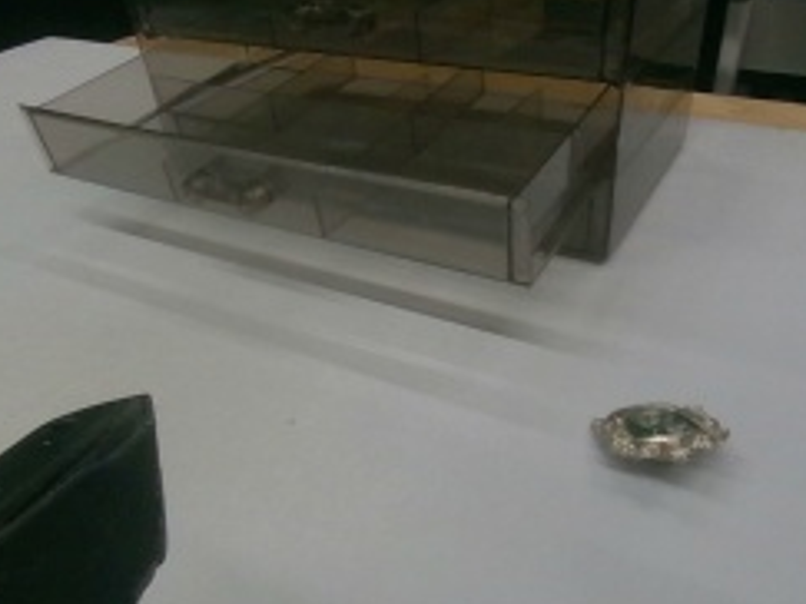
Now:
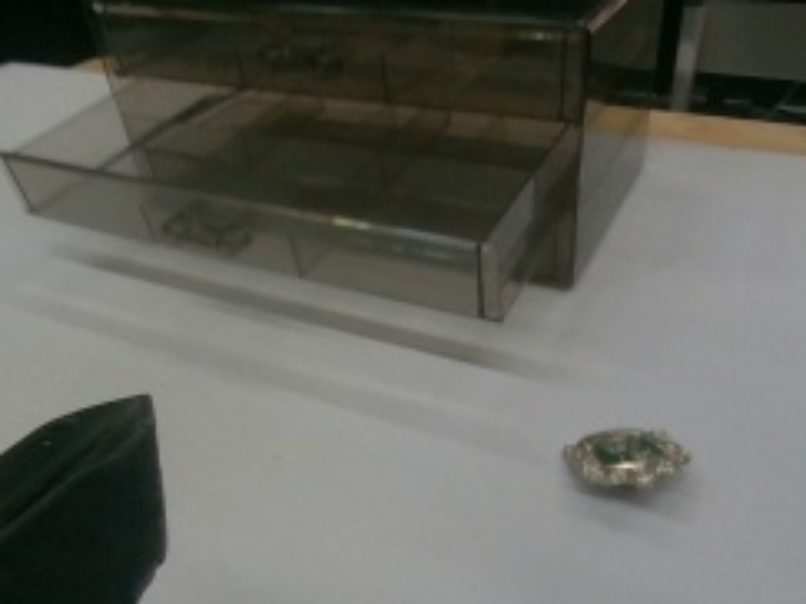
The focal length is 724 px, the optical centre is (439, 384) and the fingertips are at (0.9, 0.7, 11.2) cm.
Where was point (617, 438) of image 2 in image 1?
[650, 412]
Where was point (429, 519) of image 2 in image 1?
[447, 490]
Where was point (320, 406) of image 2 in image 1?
[339, 373]
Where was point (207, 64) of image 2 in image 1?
[237, 25]
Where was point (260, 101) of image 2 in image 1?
[291, 67]
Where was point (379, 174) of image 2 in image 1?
[409, 139]
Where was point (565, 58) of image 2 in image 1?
[608, 14]
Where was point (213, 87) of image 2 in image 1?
[244, 51]
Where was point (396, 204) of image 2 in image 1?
[425, 167]
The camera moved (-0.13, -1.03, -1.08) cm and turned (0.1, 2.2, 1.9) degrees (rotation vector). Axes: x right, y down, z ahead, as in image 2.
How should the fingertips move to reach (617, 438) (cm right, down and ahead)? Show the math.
Same point in image 1: (650, 412)
Lens distortion: small
Without the rotation = (650, 412) rotated by (-0.1, -2.2, -1.9) degrees = (621, 406)
Shift in y = 406 - 438 = -32 px
Pixels from centre = 406 - 384 = 22 px
Depth = (focal length * move down - pixels from centre * move ahead) / shift = (724 * (-1.03) - 22 * (-1.08)) / (-32) = (-745.72 - (-23.76)) / (-32) = -721.96 / (-32) = 22.6 cm
Right of the camera = (x - centre x) * depth / focal length = (617 - 439) * 22.6 / 724 = 5.6 cm
Down from the camera = (y - centre y) * depth / focal length = (438 - 384) * 22.6 / 724 = 1.7 cm
Offset = (right, down, depth) - fingertips = (5.6, 1.7, 22.6) - (0.9, 0.7, 11.2) = (4.7, 1.0, 11.4) cm
Between the fingers? no
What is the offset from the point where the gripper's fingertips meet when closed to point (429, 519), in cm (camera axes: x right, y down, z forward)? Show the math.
Same point in image 1: (447, 490)
Lens distortion: small
Without the rotation = (447, 490) rotated by (-0.1, -2.2, -1.9) degrees = (423, 491)
Shift in y = 491 - 519 = -28 px
Pixels from centre = 491 - 384 = 107 px
Depth = (focal length * move down - pixels from centre * move ahead) / shift = (724 * (-1.03) - 107 * (-1.08)) / (-28) = (-745.72 - (-115.56)) / (-28) = -630.16 / (-28) = 22.5 cm
Right of the camera = (x - centre x) * depth / focal length = (429 - 439) * 22.5 / 724 = -0.3 cm
Down from the camera = (y - centre y) * depth / focal length = (519 - 384) * 22.5 / 724 = 4.2 cm
Offset = (right, down, depth) - fingertips = (-0.3, 4.2, 22.5) - (0.9, 0.7, 11.2) = (-1.2, 3.5, 11.3) cm
Between the fingers? no
